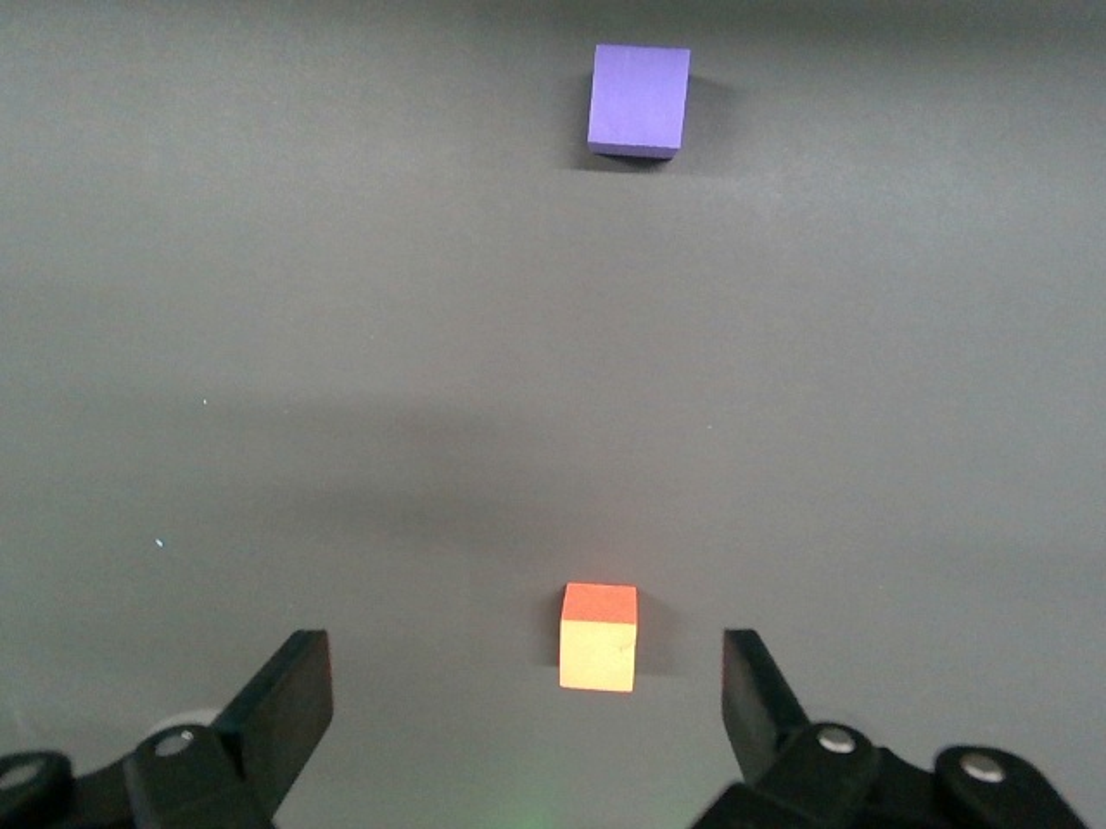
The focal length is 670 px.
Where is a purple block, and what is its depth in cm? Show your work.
Location: (640, 82)
Opposite edges: (591, 97), (682, 104)
Apparent size = sqrt((682 - 591)^2 + (104 - 97)^2) = 91 px
Real size: about 5.9 cm
Distance from the camera = focal length * real size / apparent size = 670 * 5.9 / 91 = 43.4 cm
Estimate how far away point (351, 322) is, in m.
0.55
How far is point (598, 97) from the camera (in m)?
0.43
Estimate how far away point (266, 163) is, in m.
0.52
